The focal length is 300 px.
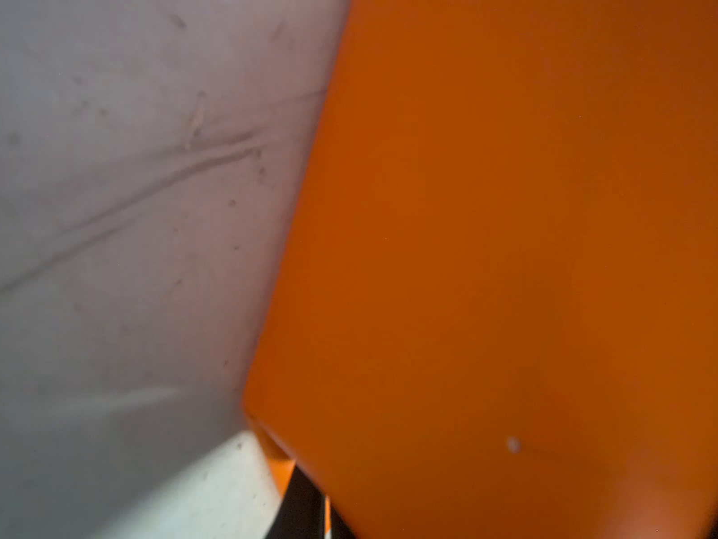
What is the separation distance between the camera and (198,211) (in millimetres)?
60

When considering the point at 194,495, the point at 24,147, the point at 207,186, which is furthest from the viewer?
the point at 194,495

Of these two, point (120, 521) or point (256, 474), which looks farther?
point (256, 474)

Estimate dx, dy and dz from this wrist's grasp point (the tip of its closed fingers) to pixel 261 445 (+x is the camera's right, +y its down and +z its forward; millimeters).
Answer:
(-23, 5, 5)

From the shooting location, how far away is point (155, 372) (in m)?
0.063

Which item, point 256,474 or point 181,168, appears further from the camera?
point 256,474

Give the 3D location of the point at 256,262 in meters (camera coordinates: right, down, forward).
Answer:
(-0.026, -0.002, 0.075)

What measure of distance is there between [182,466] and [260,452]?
0.091 feet

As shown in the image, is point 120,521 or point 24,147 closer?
point 24,147

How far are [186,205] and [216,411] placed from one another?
0.053 m

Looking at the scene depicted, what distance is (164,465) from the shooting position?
0.236 ft

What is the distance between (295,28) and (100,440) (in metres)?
0.092

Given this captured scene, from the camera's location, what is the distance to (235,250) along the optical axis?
0.070m

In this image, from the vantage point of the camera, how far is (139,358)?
60 mm

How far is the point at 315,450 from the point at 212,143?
0.231 ft

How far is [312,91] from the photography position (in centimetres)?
7.2

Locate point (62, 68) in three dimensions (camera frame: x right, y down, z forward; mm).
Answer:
(-43, -27, 40)

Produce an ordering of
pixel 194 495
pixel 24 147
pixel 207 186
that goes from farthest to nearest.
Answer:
1. pixel 194 495
2. pixel 207 186
3. pixel 24 147

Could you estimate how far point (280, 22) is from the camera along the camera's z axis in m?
0.061

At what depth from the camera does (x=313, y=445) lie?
0.249ft

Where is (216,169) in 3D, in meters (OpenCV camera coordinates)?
(-0.030, -0.019, 0.060)

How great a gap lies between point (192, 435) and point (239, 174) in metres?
0.064

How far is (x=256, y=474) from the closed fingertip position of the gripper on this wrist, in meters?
0.030

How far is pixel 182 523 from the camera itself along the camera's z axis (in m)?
0.082
